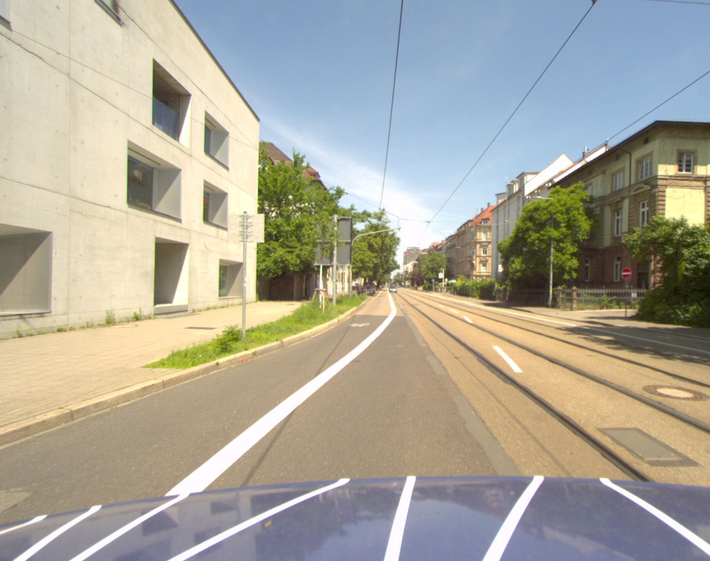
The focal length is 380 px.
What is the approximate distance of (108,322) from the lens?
13.2 meters

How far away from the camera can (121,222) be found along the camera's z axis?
13831 millimetres

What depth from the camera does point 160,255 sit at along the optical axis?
58.9ft

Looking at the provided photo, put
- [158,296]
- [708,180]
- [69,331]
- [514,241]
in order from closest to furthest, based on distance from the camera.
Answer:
[69,331], [158,296], [708,180], [514,241]

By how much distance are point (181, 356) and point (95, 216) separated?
6.71m

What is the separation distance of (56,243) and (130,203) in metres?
4.12

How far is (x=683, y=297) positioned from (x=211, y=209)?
23319 mm

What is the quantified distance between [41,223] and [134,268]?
12.0ft

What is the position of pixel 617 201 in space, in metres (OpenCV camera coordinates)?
(21.77, -6.51, 28.24)

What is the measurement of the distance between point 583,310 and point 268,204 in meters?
26.9

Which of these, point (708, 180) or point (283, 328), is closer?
point (283, 328)

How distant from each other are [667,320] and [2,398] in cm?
2129

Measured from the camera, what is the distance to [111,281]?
529 inches

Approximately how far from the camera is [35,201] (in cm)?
1088

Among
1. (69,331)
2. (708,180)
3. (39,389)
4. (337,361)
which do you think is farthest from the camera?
(708,180)

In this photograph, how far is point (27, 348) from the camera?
32.6ft

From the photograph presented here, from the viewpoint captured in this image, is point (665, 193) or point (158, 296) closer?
point (158, 296)

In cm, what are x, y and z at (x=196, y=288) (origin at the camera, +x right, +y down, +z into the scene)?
(-701, 42, 1860)

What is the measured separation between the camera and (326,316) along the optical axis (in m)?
17.3

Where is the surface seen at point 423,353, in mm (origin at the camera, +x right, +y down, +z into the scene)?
(1719, 1770, 8954)

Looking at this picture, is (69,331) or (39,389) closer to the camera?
(39,389)

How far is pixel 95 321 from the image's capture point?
12788 millimetres

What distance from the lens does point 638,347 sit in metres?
9.11
